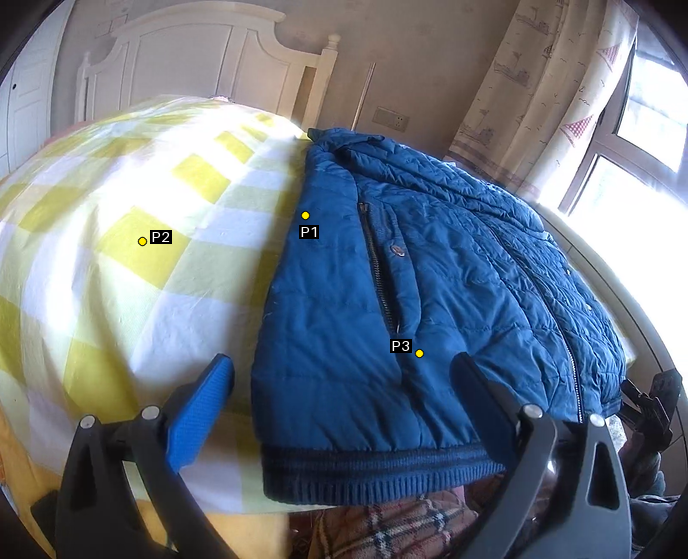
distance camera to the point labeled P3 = 12.7 centimeters
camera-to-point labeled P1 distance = 20.5 centimeters
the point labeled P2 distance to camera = 13.8 centimeters
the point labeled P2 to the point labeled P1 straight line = 12.6 centimeters
